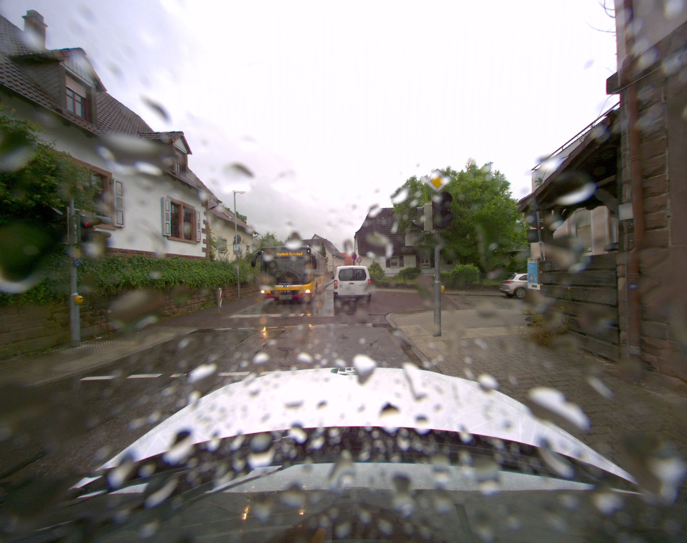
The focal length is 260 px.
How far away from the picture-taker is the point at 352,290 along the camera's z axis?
11710mm

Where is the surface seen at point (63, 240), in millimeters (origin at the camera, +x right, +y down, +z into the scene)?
(-6142, -628, 5546)

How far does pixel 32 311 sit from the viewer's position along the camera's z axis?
5.35 m

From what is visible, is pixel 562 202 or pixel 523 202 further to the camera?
pixel 523 202

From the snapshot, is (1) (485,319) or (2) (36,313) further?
(1) (485,319)

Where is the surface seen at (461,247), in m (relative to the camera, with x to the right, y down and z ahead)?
(10.24, -2.04, 23.32)

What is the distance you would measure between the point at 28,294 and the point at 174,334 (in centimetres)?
282

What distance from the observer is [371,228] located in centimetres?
3236

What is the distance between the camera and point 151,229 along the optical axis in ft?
37.6

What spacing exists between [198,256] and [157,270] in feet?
20.6

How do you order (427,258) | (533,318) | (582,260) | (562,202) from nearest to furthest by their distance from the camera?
1. (582,260)
2. (562,202)
3. (533,318)
4. (427,258)

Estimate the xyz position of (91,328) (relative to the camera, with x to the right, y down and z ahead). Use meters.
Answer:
(-6.51, 1.46, 6.50)

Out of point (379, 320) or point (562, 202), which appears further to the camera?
point (379, 320)

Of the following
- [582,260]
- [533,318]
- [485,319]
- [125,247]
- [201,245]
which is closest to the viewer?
[582,260]

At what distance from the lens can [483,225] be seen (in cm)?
2202

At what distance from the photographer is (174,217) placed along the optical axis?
13260 mm

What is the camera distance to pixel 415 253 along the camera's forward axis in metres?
29.6

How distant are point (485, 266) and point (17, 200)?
110 ft

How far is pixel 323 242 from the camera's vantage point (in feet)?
208

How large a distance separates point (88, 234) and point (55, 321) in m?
2.03

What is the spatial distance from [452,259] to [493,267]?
6819 mm

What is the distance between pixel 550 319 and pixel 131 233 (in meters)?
13.9

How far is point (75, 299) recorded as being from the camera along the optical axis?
6.14 metres
